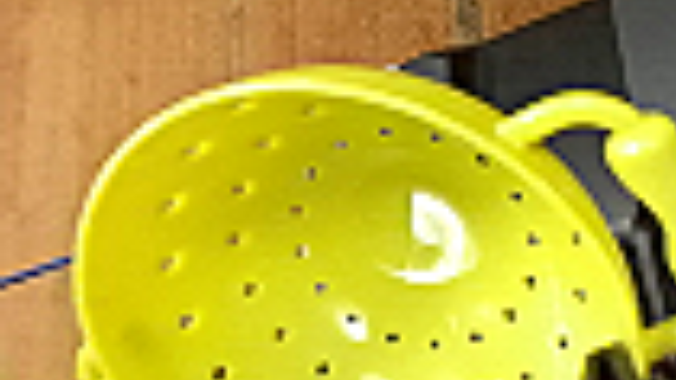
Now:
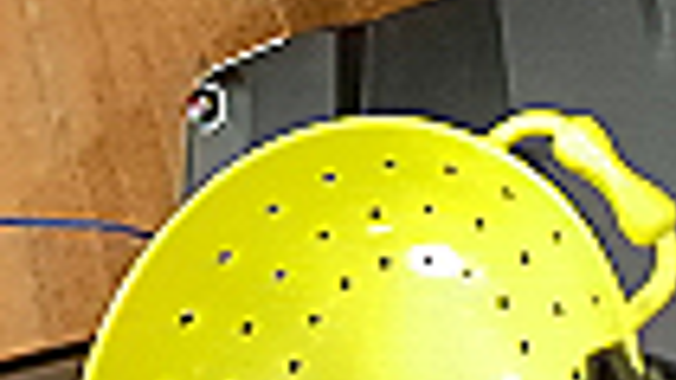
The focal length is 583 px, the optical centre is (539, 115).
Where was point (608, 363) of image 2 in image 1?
on the gripper
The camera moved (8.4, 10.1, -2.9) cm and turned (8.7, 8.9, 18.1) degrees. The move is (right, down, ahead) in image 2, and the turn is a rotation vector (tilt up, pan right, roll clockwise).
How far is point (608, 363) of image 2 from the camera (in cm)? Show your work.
Same point in image 1: it moves with the camera, so can't triangulate
Estimated depth ≈ 11.8 cm
